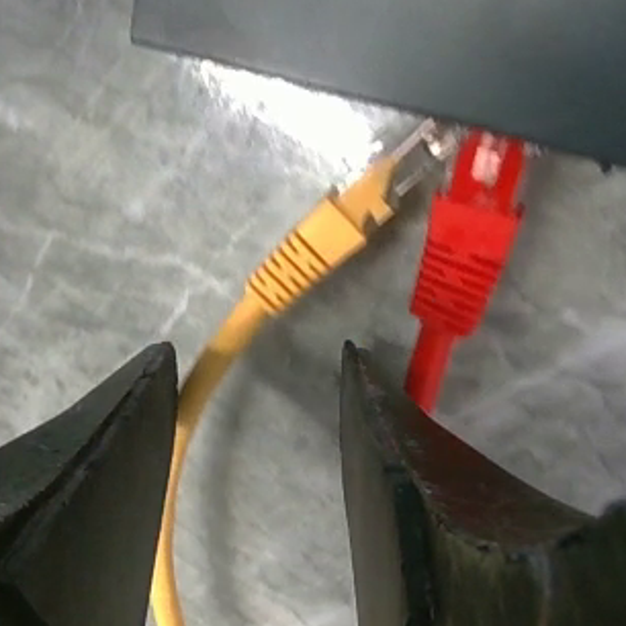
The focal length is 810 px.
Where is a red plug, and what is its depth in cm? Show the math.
Location: (475, 217)
Endpoints: (423, 259), (497, 284)
Span in pixels = √((497 - 423)² + (284 - 259)²) = 78 px
Physical span ≈ 1.2 cm
Distance from the camera = focal length · physical span / span in pixels = 810 · 1.2 / 78 = 12.5 cm
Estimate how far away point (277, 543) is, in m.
0.177
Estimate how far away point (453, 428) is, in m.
0.152
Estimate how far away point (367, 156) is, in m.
0.141
